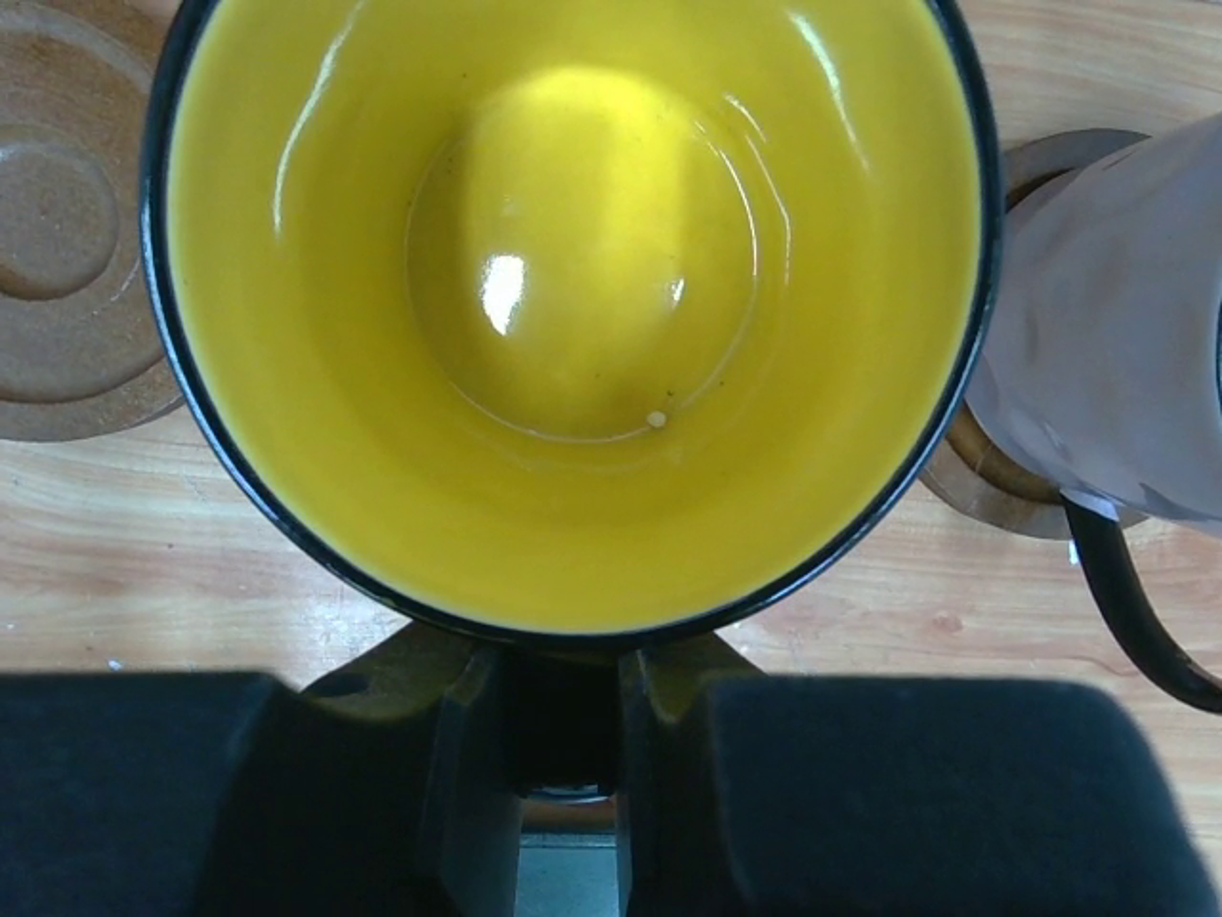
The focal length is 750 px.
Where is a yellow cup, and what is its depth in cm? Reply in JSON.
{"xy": [569, 310], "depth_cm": 12.9}
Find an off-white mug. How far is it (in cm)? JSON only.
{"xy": [1096, 383], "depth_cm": 14.0}
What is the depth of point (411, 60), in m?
0.102
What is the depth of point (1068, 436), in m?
0.156
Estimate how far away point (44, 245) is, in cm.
17.9
